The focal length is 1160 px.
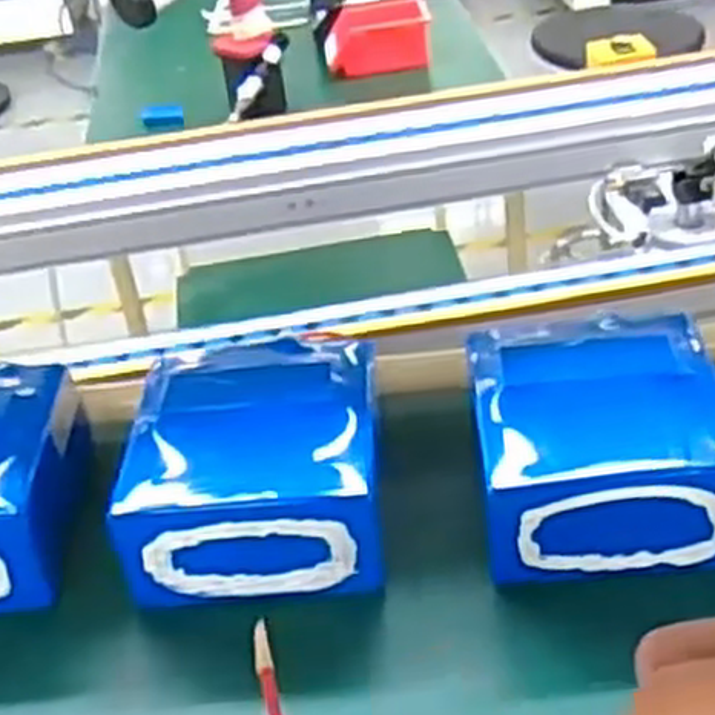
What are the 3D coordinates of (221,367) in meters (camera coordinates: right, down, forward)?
(-0.080, 0.006, 0.688)

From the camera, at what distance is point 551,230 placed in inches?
91.71

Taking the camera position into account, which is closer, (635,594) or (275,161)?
(635,594)

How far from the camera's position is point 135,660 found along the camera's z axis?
0.631 meters

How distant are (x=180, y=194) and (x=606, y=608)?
3.548 ft

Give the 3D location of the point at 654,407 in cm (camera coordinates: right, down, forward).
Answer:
(15.9, 2.7, 61.4)

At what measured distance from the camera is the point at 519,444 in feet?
2.014

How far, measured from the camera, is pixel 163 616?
25.65 inches

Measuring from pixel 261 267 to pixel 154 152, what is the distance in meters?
0.720

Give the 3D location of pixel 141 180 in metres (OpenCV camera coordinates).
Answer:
(-0.285, -0.234, 1.554)

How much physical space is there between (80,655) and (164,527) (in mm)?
92

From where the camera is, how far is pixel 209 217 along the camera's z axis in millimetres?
1605

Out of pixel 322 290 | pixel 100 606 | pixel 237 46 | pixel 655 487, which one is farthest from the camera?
pixel 322 290

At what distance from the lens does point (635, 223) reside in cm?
140.7

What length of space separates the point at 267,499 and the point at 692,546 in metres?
0.228

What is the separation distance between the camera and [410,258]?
2.265m

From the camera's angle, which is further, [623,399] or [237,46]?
[237,46]

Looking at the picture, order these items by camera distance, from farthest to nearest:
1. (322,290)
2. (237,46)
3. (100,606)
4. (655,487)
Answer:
1. (322,290)
2. (237,46)
3. (100,606)
4. (655,487)

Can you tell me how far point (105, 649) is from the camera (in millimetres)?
640

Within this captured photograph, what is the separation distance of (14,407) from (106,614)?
0.445ft

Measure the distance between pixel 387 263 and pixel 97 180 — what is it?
82.8 cm

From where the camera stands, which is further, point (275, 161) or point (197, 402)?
point (275, 161)

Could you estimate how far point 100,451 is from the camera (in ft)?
2.468
